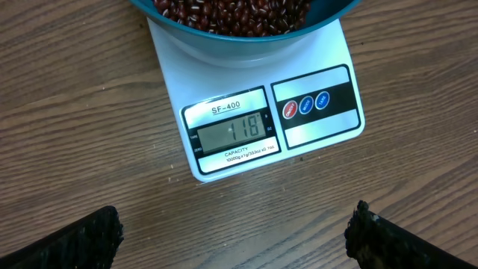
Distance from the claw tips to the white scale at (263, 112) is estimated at 115 mm.
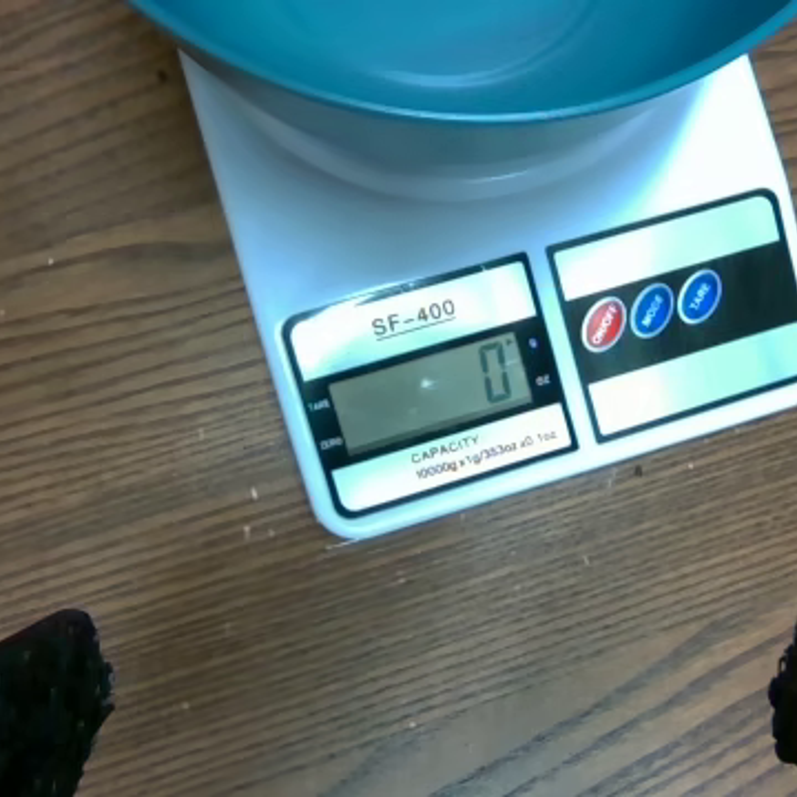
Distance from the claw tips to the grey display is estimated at 107 mm.
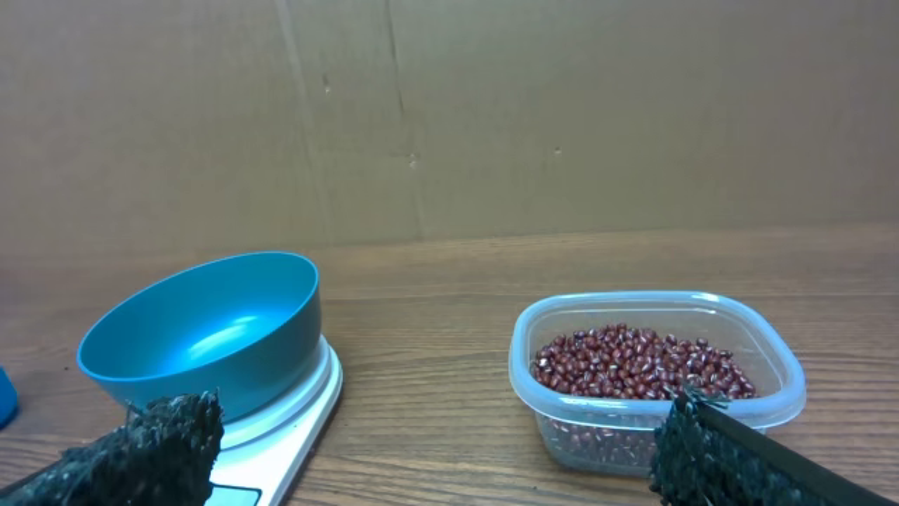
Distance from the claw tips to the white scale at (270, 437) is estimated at 270 mm.
